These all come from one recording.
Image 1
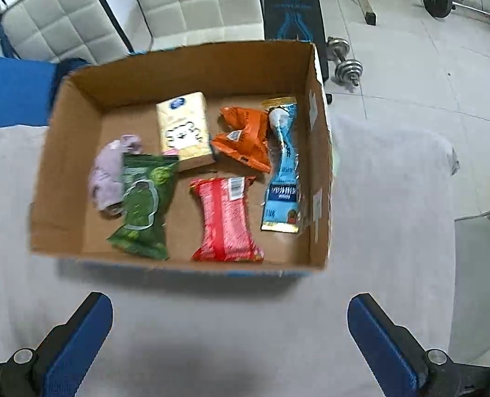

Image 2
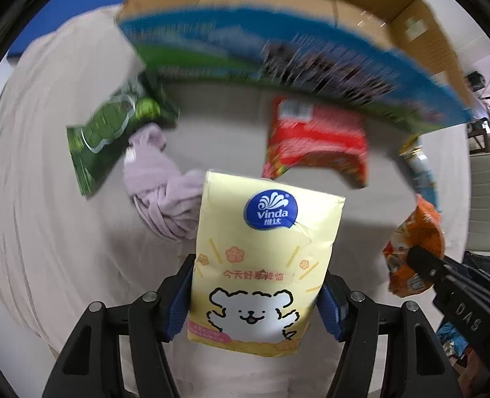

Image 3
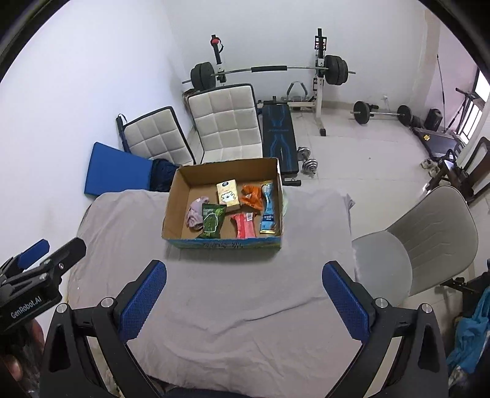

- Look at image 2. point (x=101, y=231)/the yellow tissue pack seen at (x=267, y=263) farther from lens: Point (x=101, y=231)
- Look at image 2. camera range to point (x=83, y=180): 13 centimetres
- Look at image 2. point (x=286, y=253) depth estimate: 7 centimetres
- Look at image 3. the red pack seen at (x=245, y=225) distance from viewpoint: 55 centimetres
